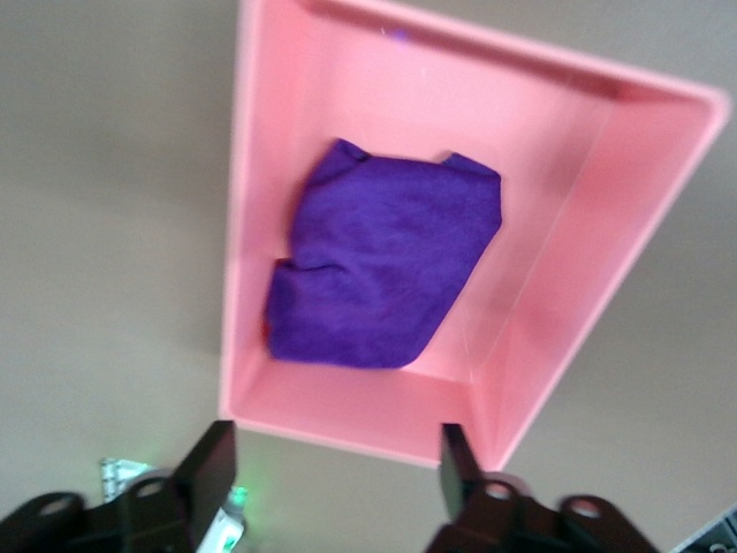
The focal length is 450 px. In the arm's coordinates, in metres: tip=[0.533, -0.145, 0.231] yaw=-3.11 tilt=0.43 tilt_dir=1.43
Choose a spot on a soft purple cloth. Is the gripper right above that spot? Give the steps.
Soft purple cloth: at (393, 233)
Spot straight below the gripper: (374, 213)
Offset right in the picture ≈ 0.014 m
Offset up in the picture ≈ -0.016 m
Picture right, in the arm's axes = (cos(yaw), sin(yaw)) = (cos(-3.11), sin(-3.11)) = (-1.000, -0.032)
Picture up, in the arm's axes = (-sin(yaw), cos(yaw)) = (0.032, -1.000)
Move = offset right × picture right + offset up × picture up = 0.014 × (-1.000, -0.032) + (-0.016) × (0.032, -1.000) = (-0.015, 0.016) m
Target = tip + move = (0.533, -0.145) + (-0.015, 0.016) = (0.518, -0.129) m
Length of the move = √((-0.015)² + 0.016²) = 0.022 m
Lined up (within 0.02 m)? 0.022 ≥ 0.02, so no
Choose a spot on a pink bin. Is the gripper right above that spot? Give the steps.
Pink bin: at (594, 143)
Spot straight below the gripper: (374, 213)
Offset right in the picture ≈ 0.162 m
Offset up in the picture ≈ 0.053 m
Picture right, in the arm's axes = (cos(yaw), sin(yaw)) = (cos(-3.11), sin(-3.11)) = (-1.000, -0.032)
Picture up, in the arm's axes = (-sin(yaw), cos(yaw)) = (0.032, -1.000)
Move = offset right × picture right + offset up × picture up = 0.162 × (-1.000, -0.032) + 0.053 × (0.032, -1.000) = (-0.160, -0.058) m
Target = tip + move = (0.533, -0.145) + (-0.160, -0.058) = (0.373, -0.203) m
Length of the move = √((-0.160)² + (-0.058)²) = 0.170 m
Lined up (within 0.02 m)? 0.170 ≥ 0.02, so no
